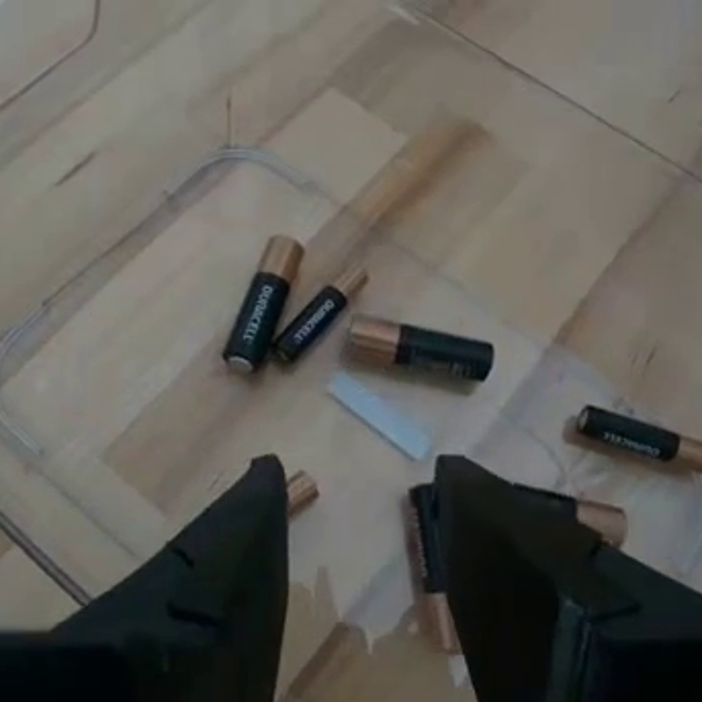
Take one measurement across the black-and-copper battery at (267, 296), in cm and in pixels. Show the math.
Physical size ≈ 5.1 cm
Endpoints: (237, 372), (291, 239)
Apparent size = √((291 - 237)² + (372 - 239)²) = 144 px
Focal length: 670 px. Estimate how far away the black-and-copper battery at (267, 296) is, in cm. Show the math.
Depth = focal length × physical size / apparent size = 670 × 5.1 / 144 = 23.7 cm
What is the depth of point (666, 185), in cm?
26.9
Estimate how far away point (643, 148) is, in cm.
27.5
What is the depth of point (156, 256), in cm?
24.8
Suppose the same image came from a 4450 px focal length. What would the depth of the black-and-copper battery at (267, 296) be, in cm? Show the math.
Depth = focal length × physical size / apparent size = 4450 × 5.1 / 144 = 157.6 cm
